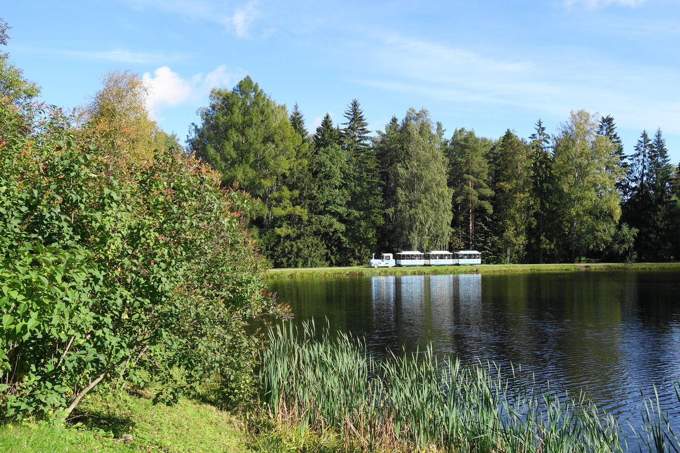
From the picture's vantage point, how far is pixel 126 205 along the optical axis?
795cm

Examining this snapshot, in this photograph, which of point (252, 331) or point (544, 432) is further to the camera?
point (252, 331)

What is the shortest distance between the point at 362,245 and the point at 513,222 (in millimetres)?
19975

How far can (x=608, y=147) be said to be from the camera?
65.4 metres

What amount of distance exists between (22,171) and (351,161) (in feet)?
207

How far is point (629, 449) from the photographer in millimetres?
10758

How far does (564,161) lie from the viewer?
6588 centimetres

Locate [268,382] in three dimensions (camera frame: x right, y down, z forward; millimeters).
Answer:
(-1566, 3437, 11680)

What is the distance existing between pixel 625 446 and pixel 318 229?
2029 inches

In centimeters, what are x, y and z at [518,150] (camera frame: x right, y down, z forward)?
(2316, -983, 6894)

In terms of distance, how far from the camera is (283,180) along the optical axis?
60406mm

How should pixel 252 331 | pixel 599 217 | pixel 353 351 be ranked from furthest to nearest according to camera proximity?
pixel 599 217 → pixel 252 331 → pixel 353 351

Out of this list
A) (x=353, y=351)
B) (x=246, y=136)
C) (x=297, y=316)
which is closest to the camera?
(x=353, y=351)

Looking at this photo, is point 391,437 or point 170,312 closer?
point 170,312

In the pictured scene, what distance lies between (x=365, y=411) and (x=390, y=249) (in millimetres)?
59533

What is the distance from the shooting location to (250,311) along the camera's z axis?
36.1ft

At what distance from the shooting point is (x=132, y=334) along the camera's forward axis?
26.3 feet

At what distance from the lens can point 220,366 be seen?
9.72 metres

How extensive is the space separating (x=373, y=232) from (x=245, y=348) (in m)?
55.3

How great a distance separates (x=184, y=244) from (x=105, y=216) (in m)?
1.43

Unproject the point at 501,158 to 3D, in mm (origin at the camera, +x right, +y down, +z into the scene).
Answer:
(21767, -9187, 71375)

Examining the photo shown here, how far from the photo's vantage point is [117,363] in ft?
27.0

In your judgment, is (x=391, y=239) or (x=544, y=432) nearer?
(x=544, y=432)
